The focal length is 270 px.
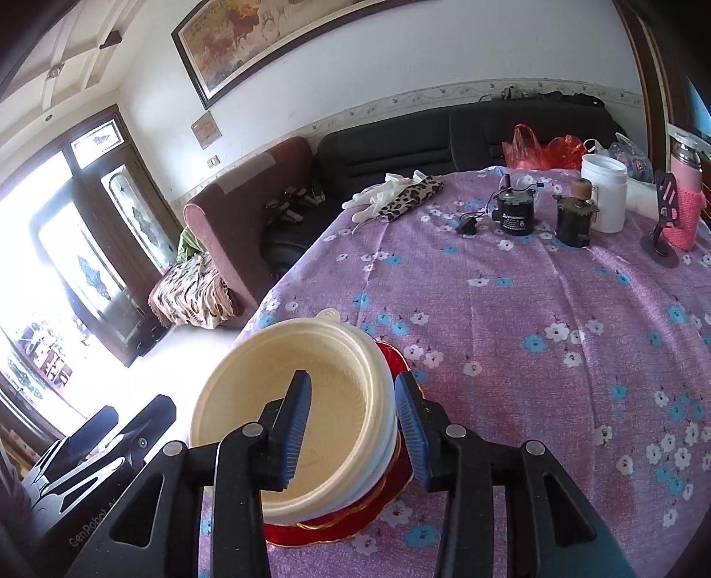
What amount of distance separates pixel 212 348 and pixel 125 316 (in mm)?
1595

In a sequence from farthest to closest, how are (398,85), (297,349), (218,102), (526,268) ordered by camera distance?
(218,102)
(398,85)
(526,268)
(297,349)

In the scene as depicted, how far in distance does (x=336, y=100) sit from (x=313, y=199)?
741 mm

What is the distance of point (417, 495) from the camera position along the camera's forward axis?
0.557 ft

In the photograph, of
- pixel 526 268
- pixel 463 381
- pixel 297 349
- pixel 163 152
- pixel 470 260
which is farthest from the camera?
pixel 163 152

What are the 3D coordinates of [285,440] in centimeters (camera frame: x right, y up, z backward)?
(-2.0, -4.1, -7.5)

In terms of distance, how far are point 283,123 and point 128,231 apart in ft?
6.795

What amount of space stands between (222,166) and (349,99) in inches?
53.99

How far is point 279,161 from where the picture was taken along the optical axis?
1435 millimetres

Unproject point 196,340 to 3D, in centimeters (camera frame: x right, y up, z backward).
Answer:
(-125.2, -27.1, -194.8)

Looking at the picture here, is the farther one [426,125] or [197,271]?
[197,271]

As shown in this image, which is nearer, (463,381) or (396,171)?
(463,381)

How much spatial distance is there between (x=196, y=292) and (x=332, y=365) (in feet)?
5.875

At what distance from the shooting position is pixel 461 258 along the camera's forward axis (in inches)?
13.90

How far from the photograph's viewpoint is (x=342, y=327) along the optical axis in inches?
7.34

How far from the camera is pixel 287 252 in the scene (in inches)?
52.59

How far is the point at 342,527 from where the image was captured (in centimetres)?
14.0

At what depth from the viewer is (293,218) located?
1346mm

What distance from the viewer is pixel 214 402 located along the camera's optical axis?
0.187 m

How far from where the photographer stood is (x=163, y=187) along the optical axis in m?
2.476

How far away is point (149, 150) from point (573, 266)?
11.915 ft

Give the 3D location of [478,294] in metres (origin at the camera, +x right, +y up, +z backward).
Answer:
(0.148, 0.014, -0.295)

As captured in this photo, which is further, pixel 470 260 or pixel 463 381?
pixel 470 260
